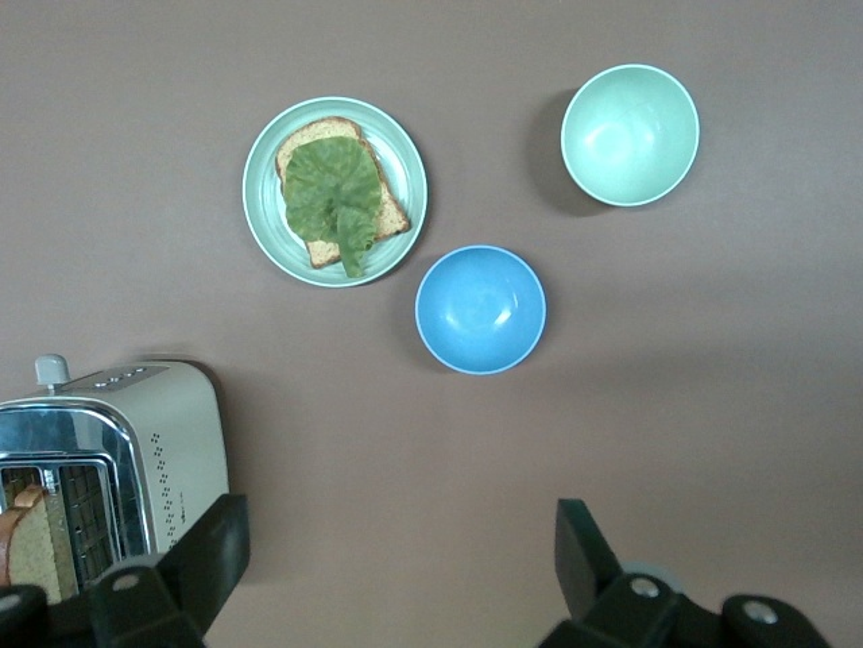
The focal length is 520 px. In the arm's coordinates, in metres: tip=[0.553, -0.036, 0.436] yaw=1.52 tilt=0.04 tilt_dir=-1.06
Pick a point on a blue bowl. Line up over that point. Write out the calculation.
Blue bowl: pixel (480, 297)
Where the gripper would land: (439, 346)
Offset right in the picture ≈ 0.047 m
Offset up in the picture ≈ 0.049 m
Picture right, in the arm's axes = (cos(yaw), sin(yaw)) = (cos(1.52), sin(1.52)) = (0.051, 0.999)
Picture up, in the arm's axes = (-sin(yaw), cos(yaw)) = (-0.999, 0.051)
Move = offset right · picture right + offset up · picture up = 0.047 · (0.051, 0.999) + 0.049 · (-0.999, 0.051) = (-0.047, 0.049) m
New position = tip + move = (0.553, -0.036) + (-0.047, 0.049) = (0.506, 0.013) m
Length of the move = √((-0.047)² + 0.049²) = 0.068 m
Lined up to begin with (within 0.02 m)? 0.068 ≥ 0.02, so no
